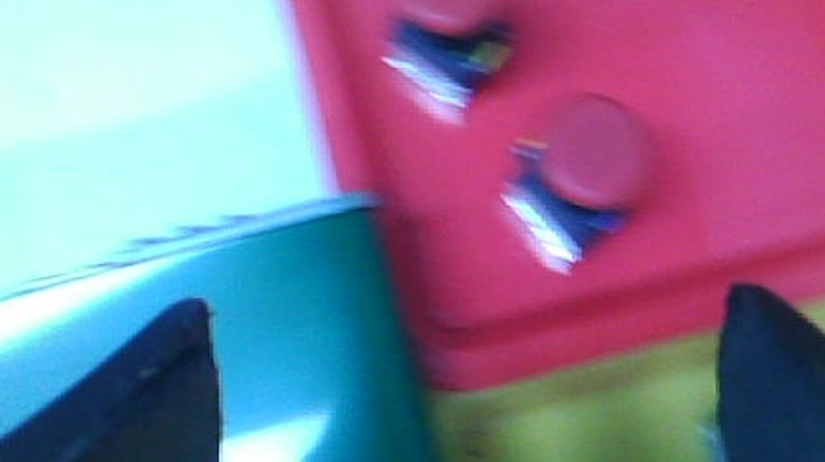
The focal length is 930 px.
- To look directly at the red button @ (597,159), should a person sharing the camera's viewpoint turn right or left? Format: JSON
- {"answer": "right"}
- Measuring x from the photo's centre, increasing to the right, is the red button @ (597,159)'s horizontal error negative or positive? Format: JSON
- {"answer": "positive"}
